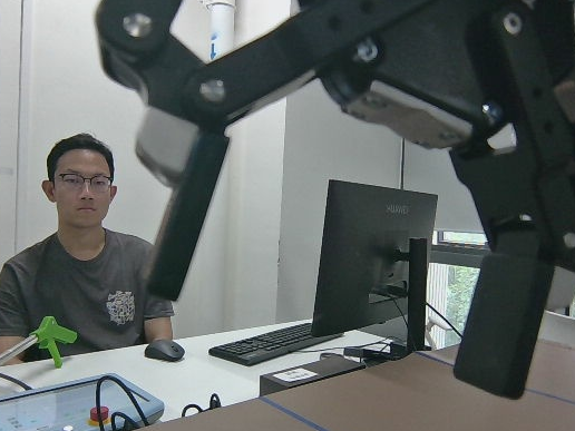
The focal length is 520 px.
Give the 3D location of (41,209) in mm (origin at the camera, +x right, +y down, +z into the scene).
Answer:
(-1112, -25, 2340)

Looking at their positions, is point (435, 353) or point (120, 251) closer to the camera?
point (435, 353)

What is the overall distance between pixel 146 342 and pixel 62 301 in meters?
0.273

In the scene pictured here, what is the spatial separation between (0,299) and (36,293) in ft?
0.287

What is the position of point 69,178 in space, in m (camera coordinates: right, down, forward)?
(-0.596, -0.100, 1.417)

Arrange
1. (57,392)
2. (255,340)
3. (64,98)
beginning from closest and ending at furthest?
1. (57,392)
2. (255,340)
3. (64,98)

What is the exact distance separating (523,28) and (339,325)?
0.968m

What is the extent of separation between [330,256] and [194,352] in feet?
1.738

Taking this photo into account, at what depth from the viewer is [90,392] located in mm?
951

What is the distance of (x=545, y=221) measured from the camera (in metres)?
0.146

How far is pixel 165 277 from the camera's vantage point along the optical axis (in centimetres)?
12.7

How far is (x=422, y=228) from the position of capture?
1332mm

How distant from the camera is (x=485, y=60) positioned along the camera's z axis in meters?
0.140

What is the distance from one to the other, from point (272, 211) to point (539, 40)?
7.560 ft

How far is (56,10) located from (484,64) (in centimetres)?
263.6

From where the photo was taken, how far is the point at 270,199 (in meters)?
2.459

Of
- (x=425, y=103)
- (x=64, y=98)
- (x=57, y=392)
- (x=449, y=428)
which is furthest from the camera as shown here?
(x=64, y=98)

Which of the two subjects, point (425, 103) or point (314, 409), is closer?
point (425, 103)

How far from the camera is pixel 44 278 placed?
56.23 inches

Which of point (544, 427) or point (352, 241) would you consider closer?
point (544, 427)

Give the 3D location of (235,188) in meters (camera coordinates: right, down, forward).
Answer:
(-0.262, -0.135, 2.623)

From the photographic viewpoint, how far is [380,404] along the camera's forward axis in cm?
76.0

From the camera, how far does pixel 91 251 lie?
1.503 metres
